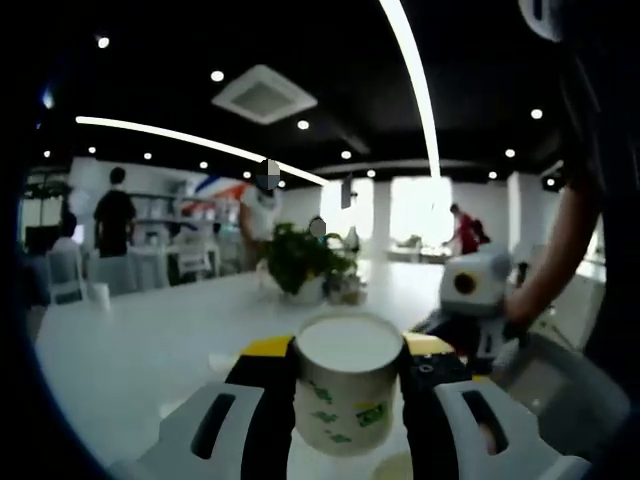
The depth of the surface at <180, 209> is 3.80 m.
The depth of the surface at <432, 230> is 4.95 m.
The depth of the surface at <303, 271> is 0.73 m.
